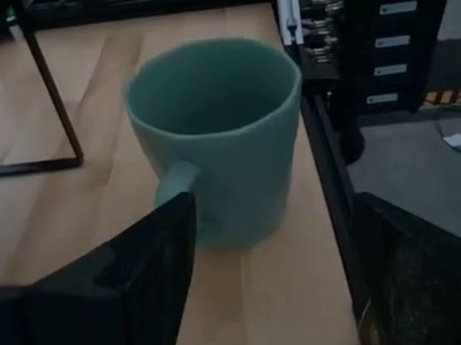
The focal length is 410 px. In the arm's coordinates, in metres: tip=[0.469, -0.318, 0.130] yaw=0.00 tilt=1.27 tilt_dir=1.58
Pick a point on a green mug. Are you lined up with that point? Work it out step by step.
Green mug: pixel (211, 95)
Spot straight below the gripper: below the image
Offset right in the image ≈ -0.031 m
Offset up in the image ≈ 0.136 m
Image right, in the arm's axes = (cos(yaw), sin(yaw)) = (cos(0.00), sin(0.00)) = (1.000, 0.000)
Image up, in the arm's axes = (-sin(yaw), cos(yaw)) = (0.000, 1.000)
Move = offset right * image right + offset up * image up = -0.031 * (1.000, 0.000) + 0.136 * (0.000, 1.000) = (-0.031, 0.136) m
Target = tip + move = (0.469, -0.318) + (-0.031, 0.136) = (0.438, -0.182) m
Distance to move = sqrt((-0.031)^2 + 0.136^2) = 0.139 m
Lined up (within 0.02 m)? 0.139 >= 0.02, so no
